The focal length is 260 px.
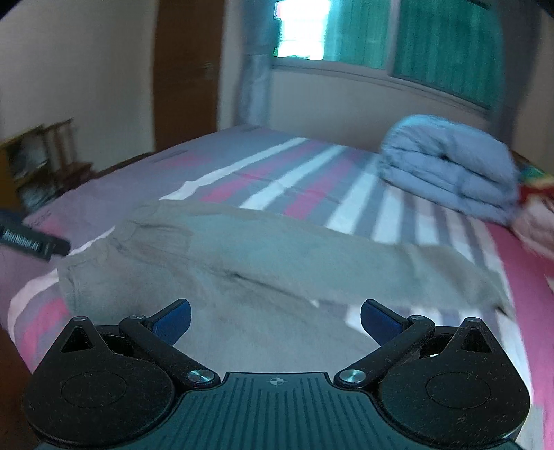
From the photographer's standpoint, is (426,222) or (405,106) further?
(405,106)

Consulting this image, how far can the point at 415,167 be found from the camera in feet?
2.374

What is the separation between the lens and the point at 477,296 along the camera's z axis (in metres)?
0.380

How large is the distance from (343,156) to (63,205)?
1028 millimetres

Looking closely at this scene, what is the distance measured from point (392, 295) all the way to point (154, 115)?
2.560 m

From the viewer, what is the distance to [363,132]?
145.0 centimetres

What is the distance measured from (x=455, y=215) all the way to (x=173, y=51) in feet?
7.637

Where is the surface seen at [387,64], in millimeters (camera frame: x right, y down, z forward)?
(678, -1116, 1230)

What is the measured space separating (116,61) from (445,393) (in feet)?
8.380

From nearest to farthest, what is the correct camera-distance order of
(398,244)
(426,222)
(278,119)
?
(398,244) → (426,222) → (278,119)

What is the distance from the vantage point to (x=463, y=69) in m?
1.016

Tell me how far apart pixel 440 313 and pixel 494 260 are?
0.311m

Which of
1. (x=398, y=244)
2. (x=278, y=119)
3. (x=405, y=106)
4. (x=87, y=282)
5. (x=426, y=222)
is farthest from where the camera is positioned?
(x=278, y=119)

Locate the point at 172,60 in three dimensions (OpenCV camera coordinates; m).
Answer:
(-0.939, -1.560, 1.660)

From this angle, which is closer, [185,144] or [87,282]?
[87,282]

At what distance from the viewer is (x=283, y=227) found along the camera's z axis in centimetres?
52.4

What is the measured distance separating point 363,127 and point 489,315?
1392 mm

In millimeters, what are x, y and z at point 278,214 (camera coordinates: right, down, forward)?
(-5, -58, 566)

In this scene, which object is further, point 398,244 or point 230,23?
point 230,23

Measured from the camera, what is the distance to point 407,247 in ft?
1.619

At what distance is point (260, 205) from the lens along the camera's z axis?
596 millimetres

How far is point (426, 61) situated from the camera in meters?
1.116

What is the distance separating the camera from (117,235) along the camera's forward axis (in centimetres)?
42.2
